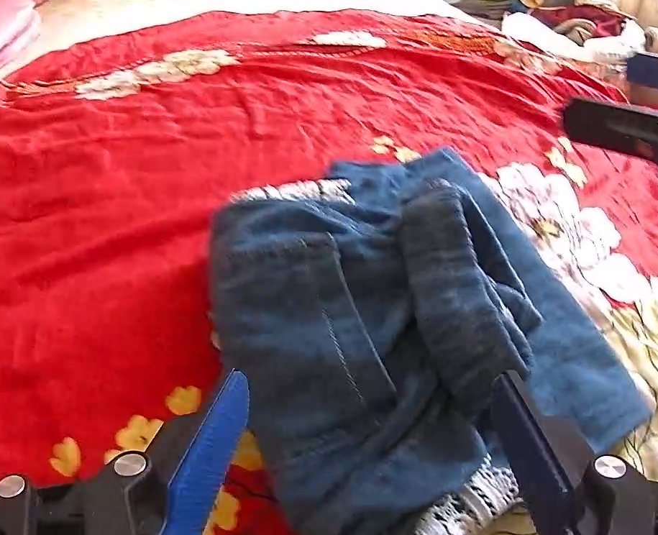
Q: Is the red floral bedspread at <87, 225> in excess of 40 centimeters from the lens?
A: no
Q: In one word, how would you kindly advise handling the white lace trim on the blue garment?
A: Gently
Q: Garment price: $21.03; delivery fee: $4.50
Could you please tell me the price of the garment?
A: The price of the garment is $21.03.
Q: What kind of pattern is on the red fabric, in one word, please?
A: Floral
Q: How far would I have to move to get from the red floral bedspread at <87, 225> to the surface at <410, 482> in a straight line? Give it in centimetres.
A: 26.4 centimeters
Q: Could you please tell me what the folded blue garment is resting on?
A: The folded blue garment is resting on a red bedspread.
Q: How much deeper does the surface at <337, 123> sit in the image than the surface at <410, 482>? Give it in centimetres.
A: 23.7 centimeters
